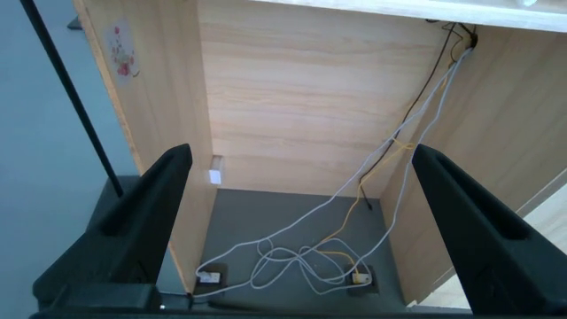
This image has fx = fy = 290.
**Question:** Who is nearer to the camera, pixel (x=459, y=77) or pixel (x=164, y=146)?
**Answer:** Should be pixel (x=164, y=146).

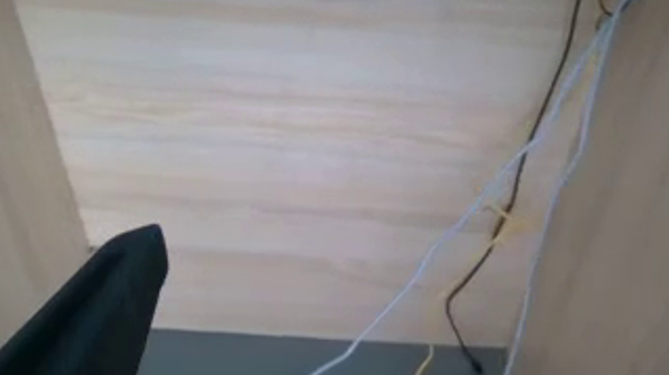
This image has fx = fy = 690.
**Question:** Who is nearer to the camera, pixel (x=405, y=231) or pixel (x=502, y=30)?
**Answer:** Should be pixel (x=502, y=30).

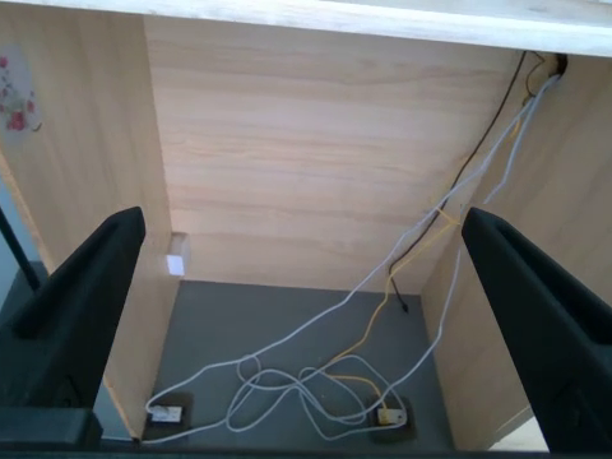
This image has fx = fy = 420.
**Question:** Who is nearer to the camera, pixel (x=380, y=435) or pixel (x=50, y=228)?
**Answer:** Should be pixel (x=50, y=228).

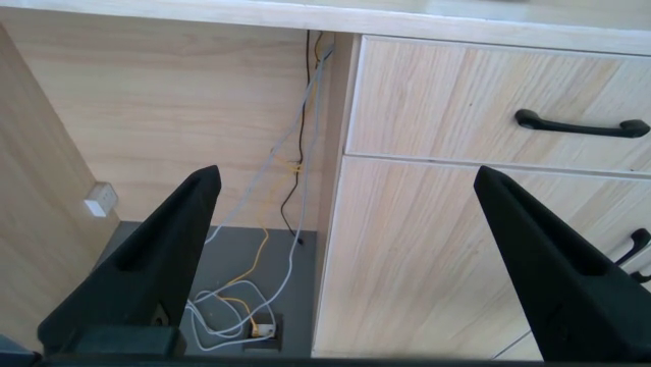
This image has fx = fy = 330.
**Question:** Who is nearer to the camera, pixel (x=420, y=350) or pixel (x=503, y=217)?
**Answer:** Should be pixel (x=503, y=217).

